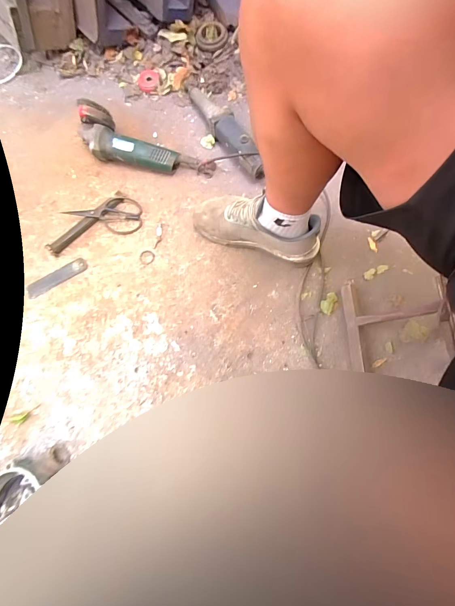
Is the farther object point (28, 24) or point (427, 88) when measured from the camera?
point (28, 24)

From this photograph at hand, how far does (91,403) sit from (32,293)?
306 mm

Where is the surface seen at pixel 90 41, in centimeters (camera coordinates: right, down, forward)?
(-41.7, -79.7, 92.8)

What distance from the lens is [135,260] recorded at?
754 mm

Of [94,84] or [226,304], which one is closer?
[226,304]

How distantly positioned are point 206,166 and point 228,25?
20.18 inches

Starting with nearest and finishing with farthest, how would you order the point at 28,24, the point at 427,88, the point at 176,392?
the point at 427,88, the point at 176,392, the point at 28,24

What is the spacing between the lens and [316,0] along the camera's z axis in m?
0.205

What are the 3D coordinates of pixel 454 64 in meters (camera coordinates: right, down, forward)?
(0.156, -0.164, 0.209)

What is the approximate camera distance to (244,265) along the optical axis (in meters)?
0.746

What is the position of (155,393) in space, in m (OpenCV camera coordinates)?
(-0.160, 0.201, 0.672)

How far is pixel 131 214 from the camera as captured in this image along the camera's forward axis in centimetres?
78.4

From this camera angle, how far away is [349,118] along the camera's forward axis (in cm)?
25.6

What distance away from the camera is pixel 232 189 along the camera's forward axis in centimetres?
80.7

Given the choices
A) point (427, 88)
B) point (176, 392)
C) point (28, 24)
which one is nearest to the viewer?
point (427, 88)

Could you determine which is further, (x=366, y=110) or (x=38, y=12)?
(x=38, y=12)

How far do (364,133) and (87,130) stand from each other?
761 millimetres

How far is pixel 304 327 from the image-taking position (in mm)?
709

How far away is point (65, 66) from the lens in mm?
939

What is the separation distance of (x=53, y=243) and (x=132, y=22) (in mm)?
796

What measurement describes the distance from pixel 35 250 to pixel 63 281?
4.74 inches

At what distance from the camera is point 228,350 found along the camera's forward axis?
0.695m

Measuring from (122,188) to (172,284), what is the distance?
311 millimetres
